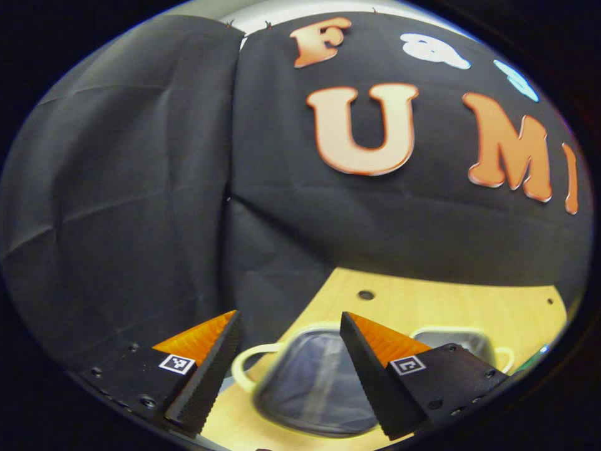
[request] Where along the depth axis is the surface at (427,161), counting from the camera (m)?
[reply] 0.457m
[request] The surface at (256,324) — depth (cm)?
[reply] 82.3cm
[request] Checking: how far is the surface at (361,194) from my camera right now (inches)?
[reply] 23.2in
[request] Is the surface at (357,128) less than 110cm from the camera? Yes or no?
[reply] yes
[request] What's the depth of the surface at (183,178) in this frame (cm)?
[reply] 52.9cm
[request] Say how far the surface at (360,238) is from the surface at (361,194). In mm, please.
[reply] 171mm
